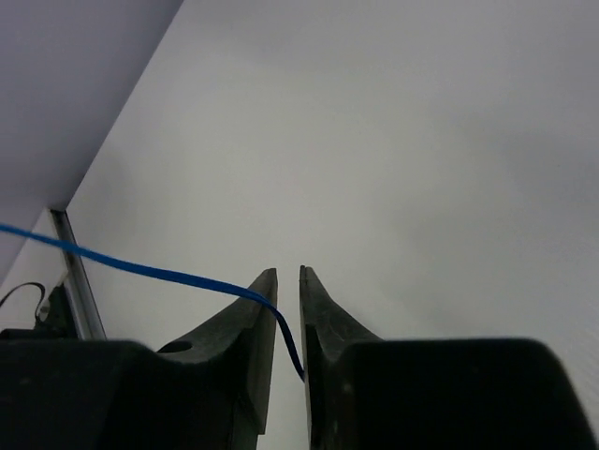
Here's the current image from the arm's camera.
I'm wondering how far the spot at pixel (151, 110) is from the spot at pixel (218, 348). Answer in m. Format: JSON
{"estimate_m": 0.478}

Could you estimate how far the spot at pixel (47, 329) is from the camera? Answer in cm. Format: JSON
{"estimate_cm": 44.3}

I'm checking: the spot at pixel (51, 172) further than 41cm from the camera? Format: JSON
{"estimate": true}

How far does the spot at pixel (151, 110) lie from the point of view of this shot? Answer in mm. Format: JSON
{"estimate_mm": 477}

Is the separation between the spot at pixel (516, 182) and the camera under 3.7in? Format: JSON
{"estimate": false}

